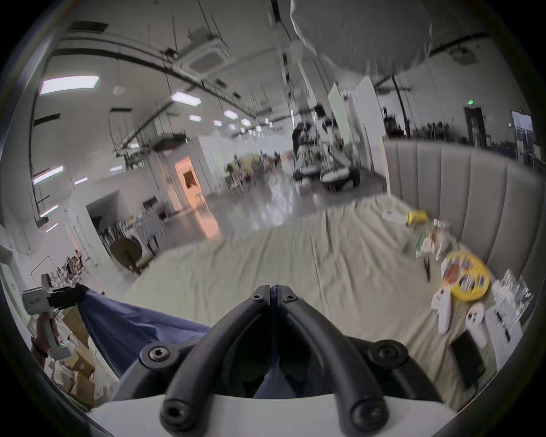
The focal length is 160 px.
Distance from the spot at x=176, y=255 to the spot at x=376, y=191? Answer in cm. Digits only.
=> 269
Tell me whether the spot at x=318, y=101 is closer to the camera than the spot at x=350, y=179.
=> Nope
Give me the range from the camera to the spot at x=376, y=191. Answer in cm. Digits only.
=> 214
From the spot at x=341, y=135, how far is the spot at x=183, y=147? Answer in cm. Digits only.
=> 693
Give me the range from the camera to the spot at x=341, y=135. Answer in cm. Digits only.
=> 333
